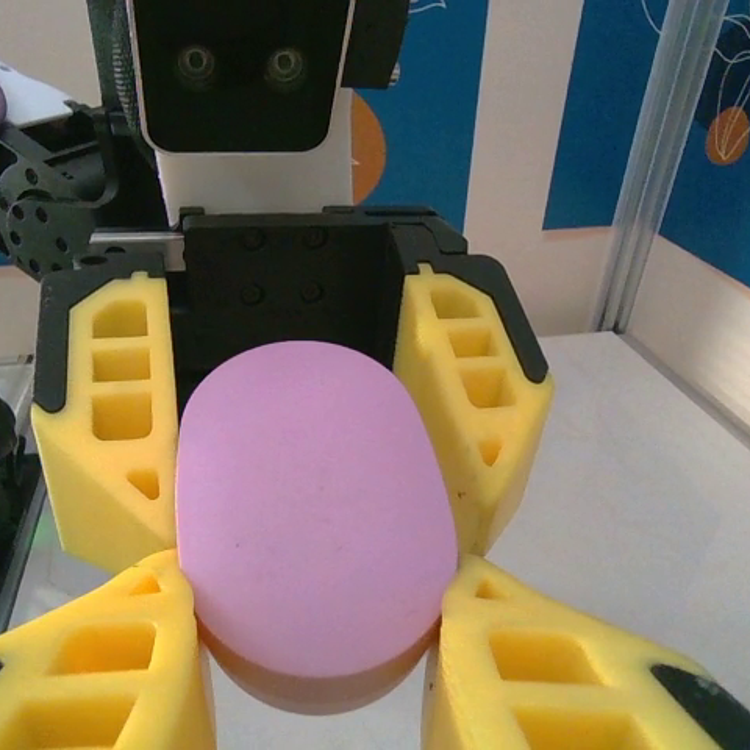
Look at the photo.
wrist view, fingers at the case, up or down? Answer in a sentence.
In the wrist camera image, pointing straight at the case requires the gripper to move up.
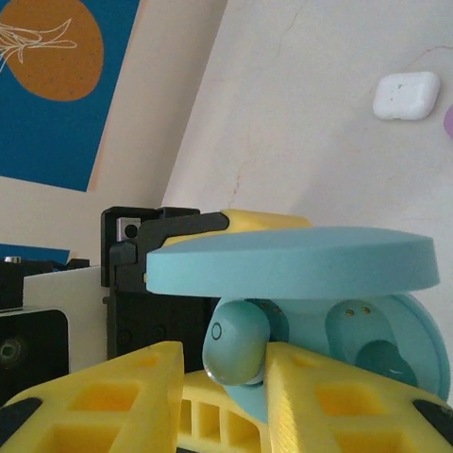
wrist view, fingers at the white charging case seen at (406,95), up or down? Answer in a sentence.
In the wrist camera image, pointing straight at the white charging case requires the gripper to move up.
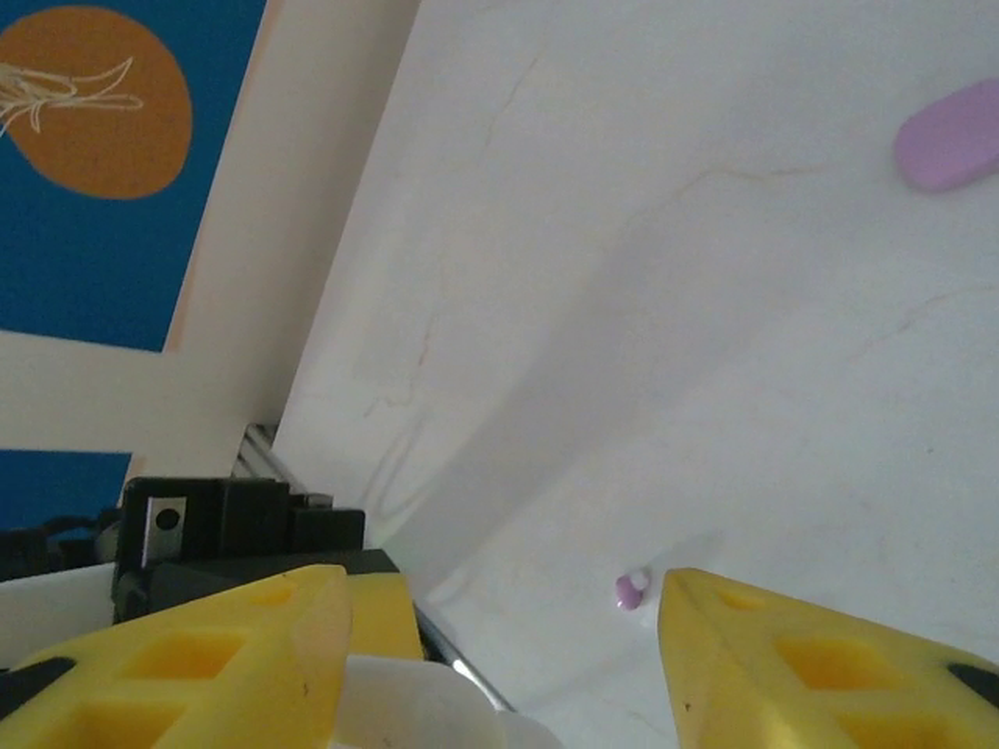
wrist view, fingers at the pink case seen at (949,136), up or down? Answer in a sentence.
In the wrist camera image, pointing straight at the pink case requires the gripper to move up.
